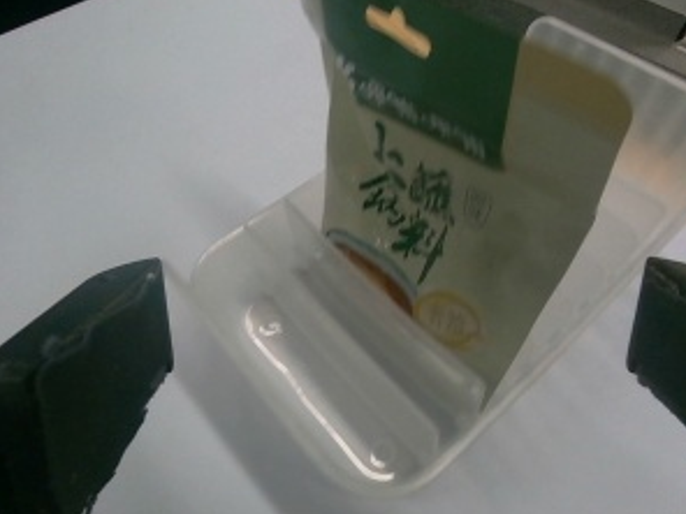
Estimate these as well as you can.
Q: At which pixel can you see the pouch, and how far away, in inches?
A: (422, 216), 7 inches
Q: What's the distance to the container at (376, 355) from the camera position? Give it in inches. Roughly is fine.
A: Around 10 inches.
